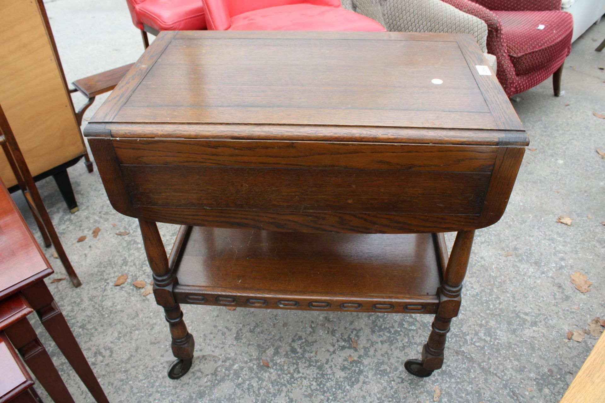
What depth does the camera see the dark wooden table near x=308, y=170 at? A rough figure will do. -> about 93 centimetres
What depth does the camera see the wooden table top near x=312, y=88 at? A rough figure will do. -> about 103 centimetres
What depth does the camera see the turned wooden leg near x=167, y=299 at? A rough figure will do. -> about 111 centimetres
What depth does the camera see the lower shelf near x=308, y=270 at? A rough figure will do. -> about 116 centimetres
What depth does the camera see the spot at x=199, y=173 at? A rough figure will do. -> about 94 centimetres
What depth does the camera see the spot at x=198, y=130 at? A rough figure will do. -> about 90 centimetres
